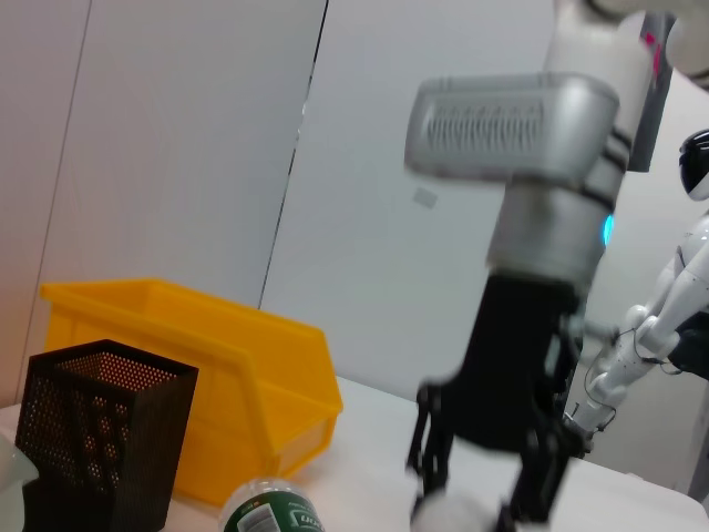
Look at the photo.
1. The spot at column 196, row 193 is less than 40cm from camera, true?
Nope
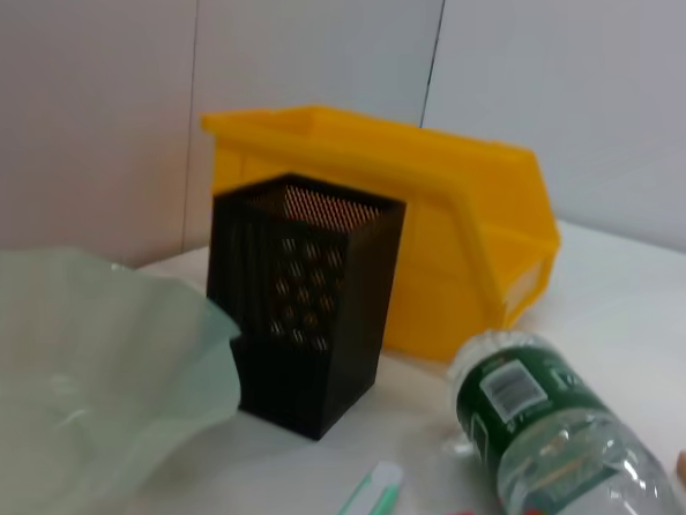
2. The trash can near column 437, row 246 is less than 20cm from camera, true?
Nope
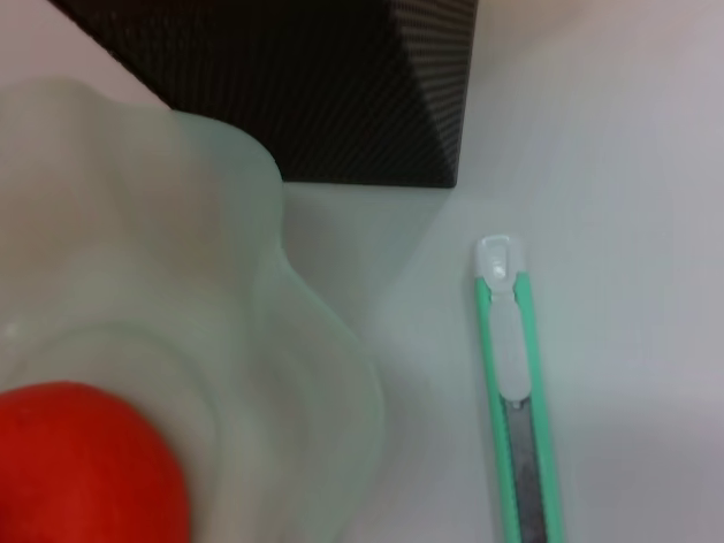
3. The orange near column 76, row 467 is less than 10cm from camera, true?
Nope
